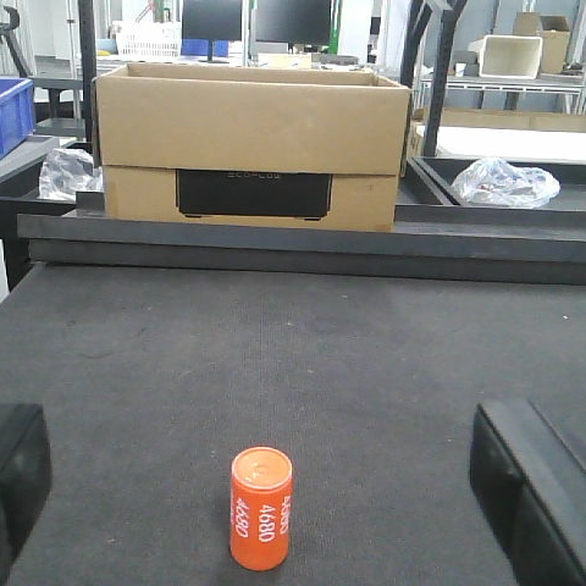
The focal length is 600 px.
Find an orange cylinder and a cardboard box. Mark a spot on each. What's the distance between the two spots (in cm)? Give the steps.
Orange cylinder: pixel (261, 470), depth ~ 44.8 cm
Cardboard box: pixel (208, 145), depth ~ 90.3 cm
Gap across the image ~ 34.0 cm
Depth gap = 90.3 - 44.8 = 45.5 cm
Distance = sqrt(gap across the image**2 + depth gap**2) = sqrt(34.0**2 + 45.5**2) = 56.8 cm
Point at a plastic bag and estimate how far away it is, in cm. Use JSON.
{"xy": [490, 182], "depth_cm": 167.4}
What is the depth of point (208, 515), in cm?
50.6
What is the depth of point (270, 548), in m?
0.450
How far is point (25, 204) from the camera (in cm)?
131.2
